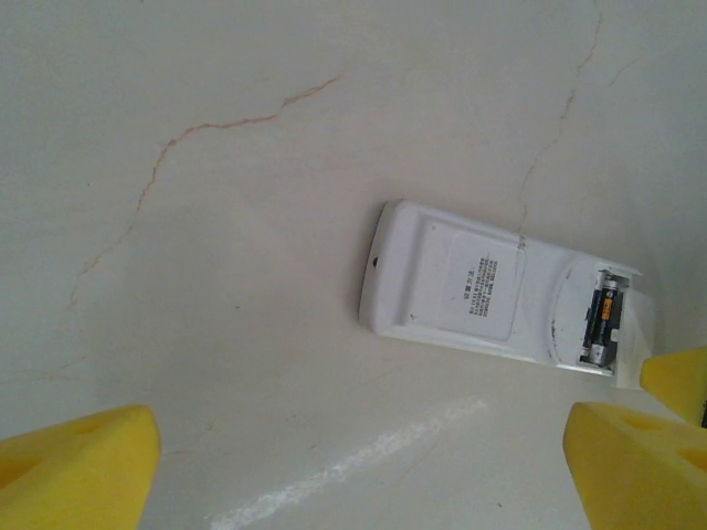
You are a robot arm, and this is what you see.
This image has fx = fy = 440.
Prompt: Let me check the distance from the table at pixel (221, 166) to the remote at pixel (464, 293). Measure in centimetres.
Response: 10.6 cm.

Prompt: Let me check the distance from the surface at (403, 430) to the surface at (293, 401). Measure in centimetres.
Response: 5.3 cm.

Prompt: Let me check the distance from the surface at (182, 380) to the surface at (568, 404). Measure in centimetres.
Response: 18.9 cm.

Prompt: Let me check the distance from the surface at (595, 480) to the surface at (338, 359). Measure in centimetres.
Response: 10.7 cm.

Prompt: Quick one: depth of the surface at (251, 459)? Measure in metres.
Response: 0.167 m.

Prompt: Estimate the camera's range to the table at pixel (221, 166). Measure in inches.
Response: 6.2 in.

